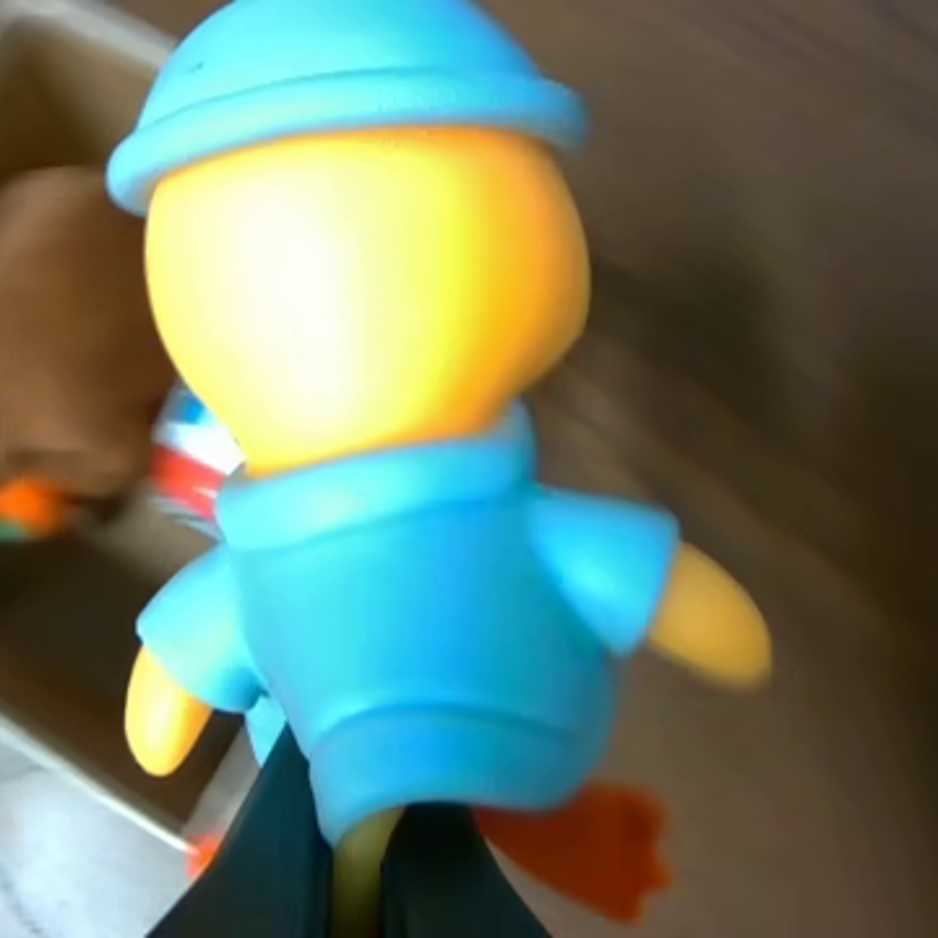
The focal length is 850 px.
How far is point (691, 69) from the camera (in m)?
0.348
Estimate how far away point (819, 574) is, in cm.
30.7
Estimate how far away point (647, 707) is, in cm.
30.1
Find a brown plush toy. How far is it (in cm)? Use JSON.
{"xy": [56, 363], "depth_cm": 26.1}
